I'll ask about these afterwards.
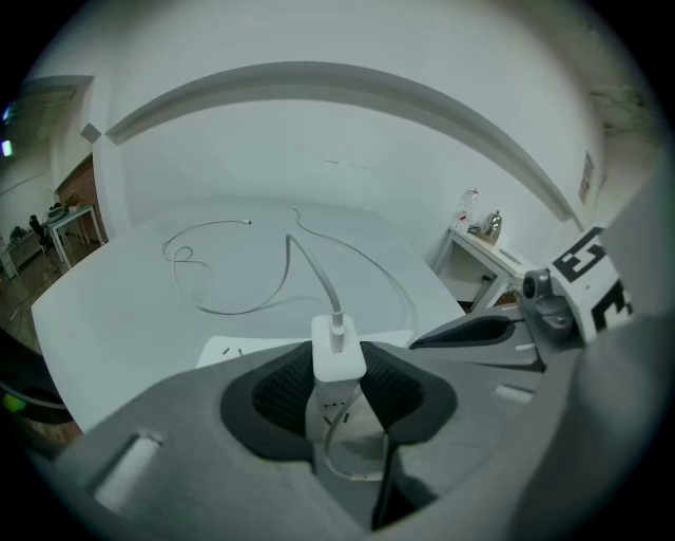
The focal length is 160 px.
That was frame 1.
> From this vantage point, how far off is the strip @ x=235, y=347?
Roughly 11.6 cm.
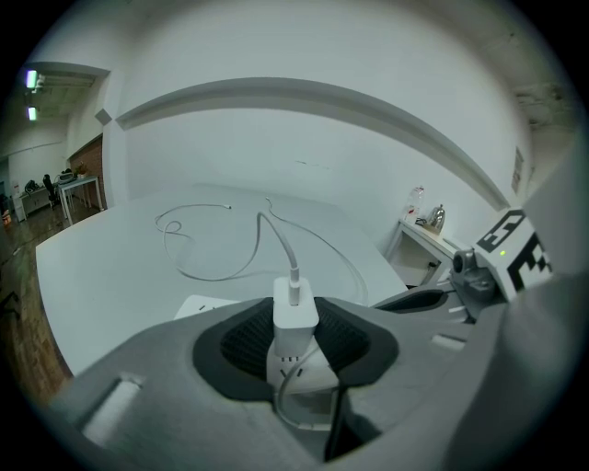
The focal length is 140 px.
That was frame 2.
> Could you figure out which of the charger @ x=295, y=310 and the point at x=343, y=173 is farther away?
The point at x=343, y=173.
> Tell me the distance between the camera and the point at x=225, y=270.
Roughly 21.2 cm.
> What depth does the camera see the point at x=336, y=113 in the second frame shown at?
Roughly 73.6 cm.
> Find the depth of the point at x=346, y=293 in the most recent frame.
Roughly 21.4 cm.
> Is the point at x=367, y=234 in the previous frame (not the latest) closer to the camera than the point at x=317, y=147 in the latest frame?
Yep.
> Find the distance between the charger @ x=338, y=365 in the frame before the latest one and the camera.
Roughly 8.7 cm.
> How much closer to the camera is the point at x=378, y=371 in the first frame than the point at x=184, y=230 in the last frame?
21.4 cm.
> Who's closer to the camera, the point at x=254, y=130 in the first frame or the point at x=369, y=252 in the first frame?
The point at x=369, y=252 in the first frame.
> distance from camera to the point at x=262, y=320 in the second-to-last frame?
Roughly 18.2 cm.
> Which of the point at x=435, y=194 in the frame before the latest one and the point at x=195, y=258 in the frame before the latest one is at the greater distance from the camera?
The point at x=435, y=194 in the frame before the latest one.
